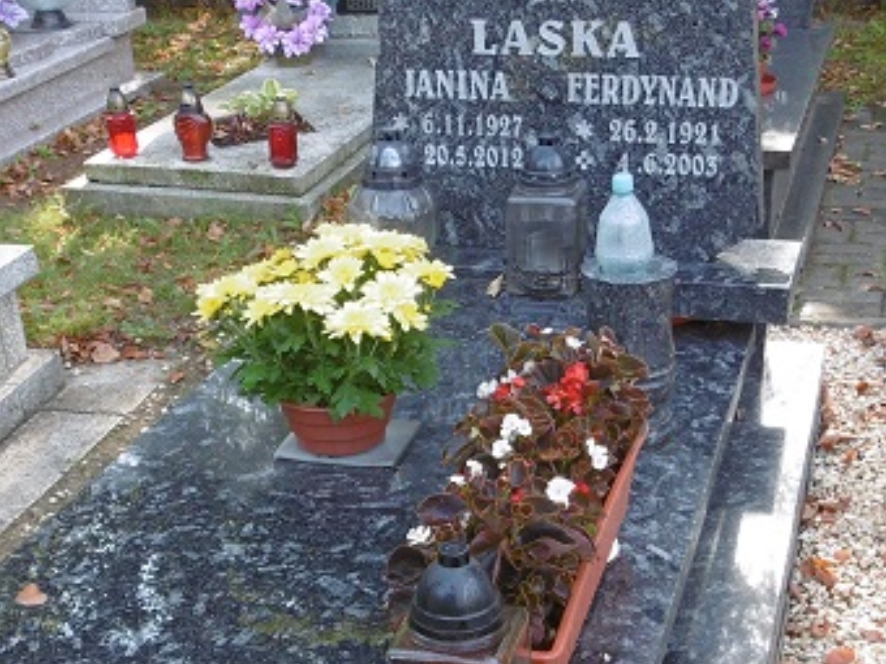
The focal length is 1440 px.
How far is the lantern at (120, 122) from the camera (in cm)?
440.5
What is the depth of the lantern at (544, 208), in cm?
268.5
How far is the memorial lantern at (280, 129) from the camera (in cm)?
424.1
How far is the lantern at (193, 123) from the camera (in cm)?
434.4
